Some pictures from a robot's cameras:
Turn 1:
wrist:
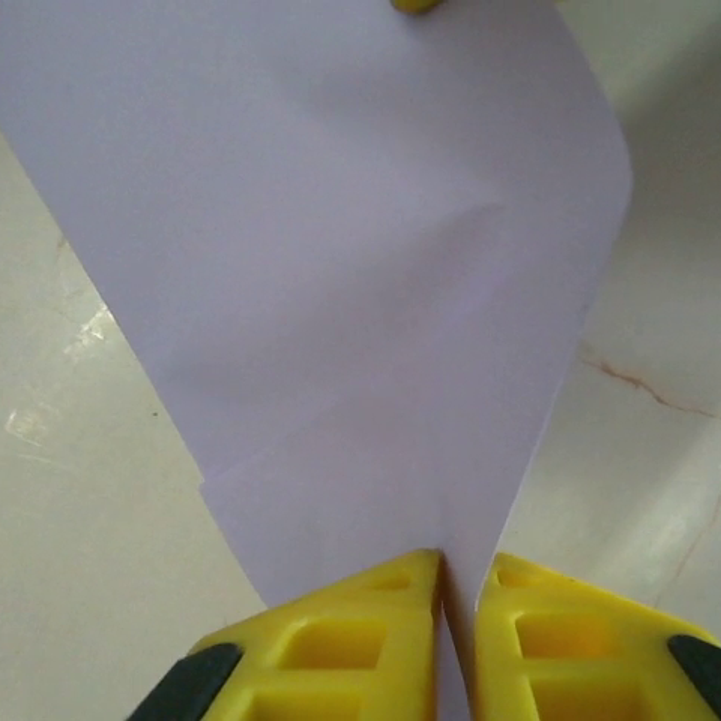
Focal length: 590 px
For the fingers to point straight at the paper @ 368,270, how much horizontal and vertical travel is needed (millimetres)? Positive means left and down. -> [+16, -40]
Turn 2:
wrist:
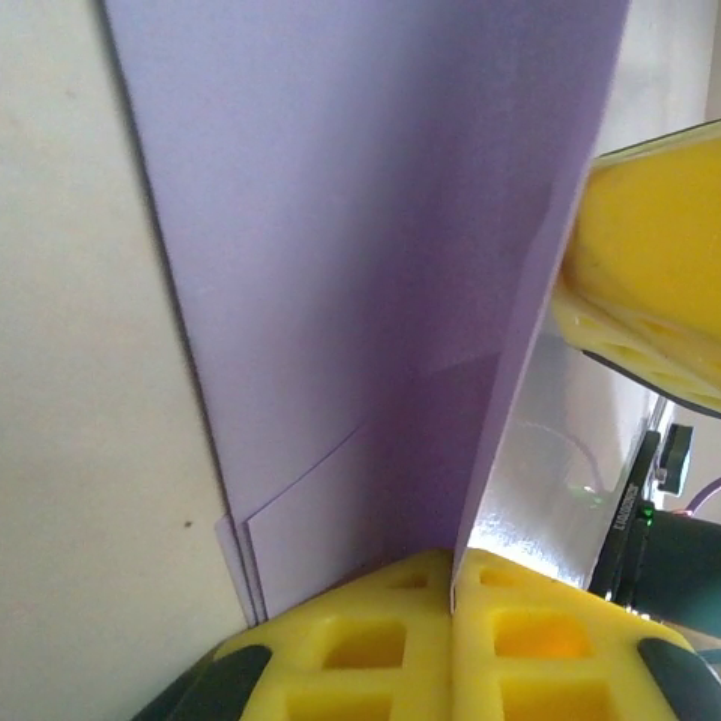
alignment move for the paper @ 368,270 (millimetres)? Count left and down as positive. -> [+11, -49]
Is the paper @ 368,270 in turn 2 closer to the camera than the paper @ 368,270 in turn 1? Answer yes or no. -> yes
